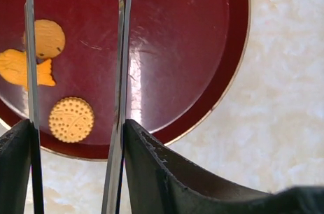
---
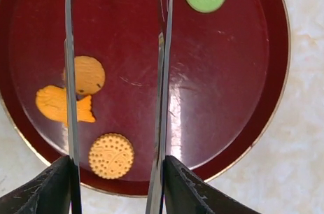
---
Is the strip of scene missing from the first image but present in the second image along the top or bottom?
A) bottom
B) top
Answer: B) top
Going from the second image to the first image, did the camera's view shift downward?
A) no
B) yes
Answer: B) yes
